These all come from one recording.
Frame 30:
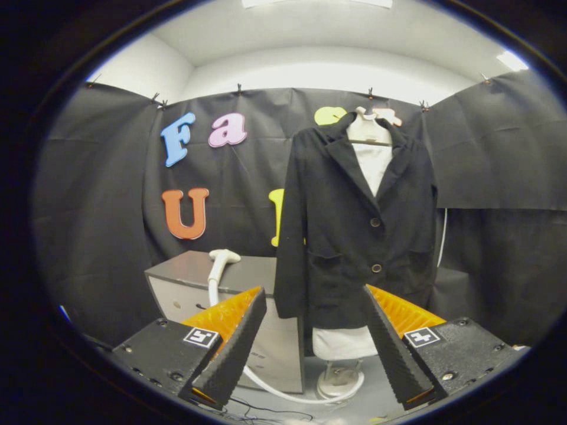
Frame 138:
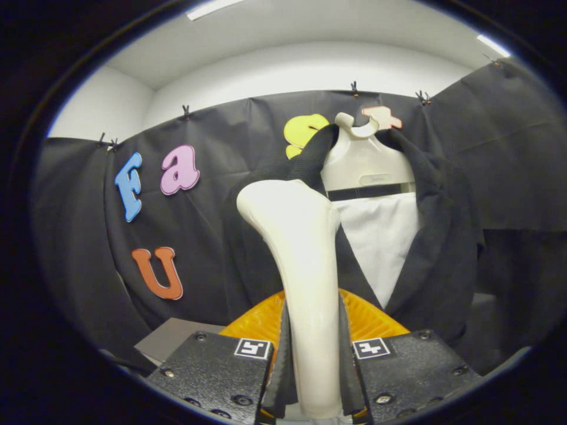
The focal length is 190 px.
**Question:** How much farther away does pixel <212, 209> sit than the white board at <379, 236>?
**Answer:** ~48.2 cm

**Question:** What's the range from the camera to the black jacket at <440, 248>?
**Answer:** ~16.7 cm

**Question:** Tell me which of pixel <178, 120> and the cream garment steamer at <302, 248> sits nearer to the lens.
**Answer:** the cream garment steamer at <302, 248>

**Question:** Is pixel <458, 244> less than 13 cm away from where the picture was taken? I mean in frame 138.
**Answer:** no

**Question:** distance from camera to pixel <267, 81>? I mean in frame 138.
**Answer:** ~72.7 cm

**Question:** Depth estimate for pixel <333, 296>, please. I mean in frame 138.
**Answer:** ~10.6 cm

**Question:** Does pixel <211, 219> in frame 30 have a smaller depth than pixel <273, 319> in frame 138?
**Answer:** no

